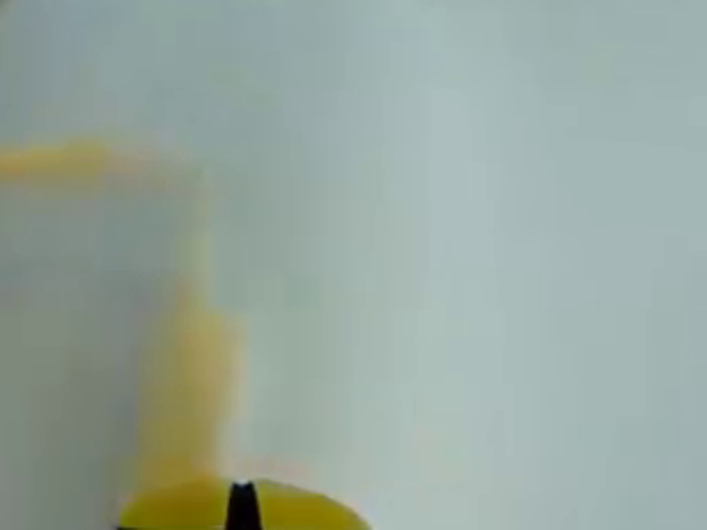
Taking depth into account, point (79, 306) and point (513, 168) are 216 mm apart.
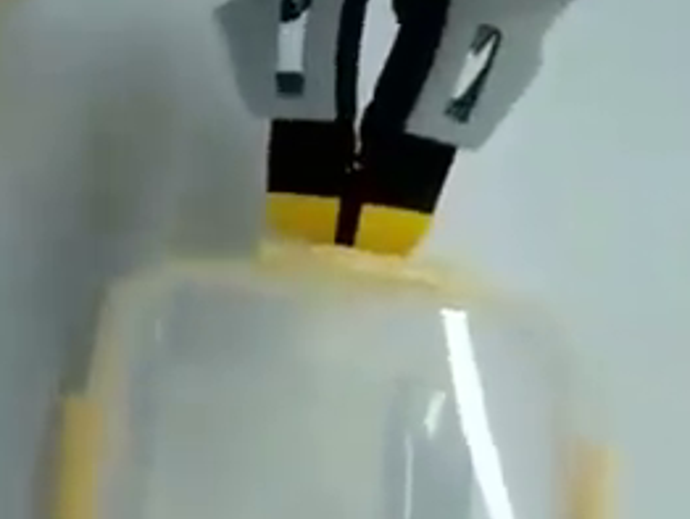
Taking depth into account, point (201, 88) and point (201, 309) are 128 mm apart.
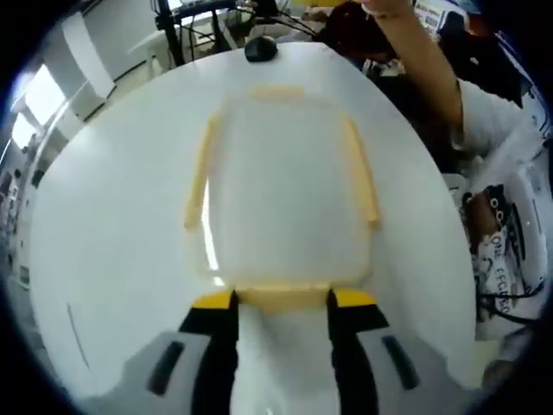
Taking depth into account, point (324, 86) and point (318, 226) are 198 mm apart.
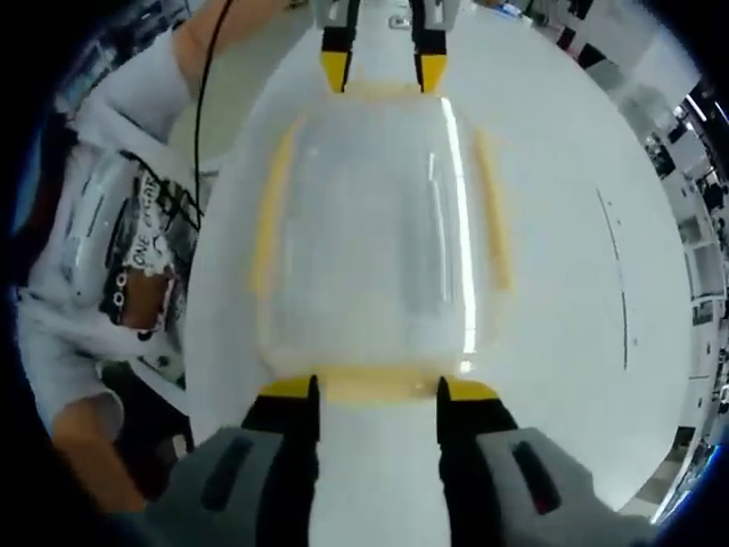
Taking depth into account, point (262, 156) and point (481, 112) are 308 mm apart.
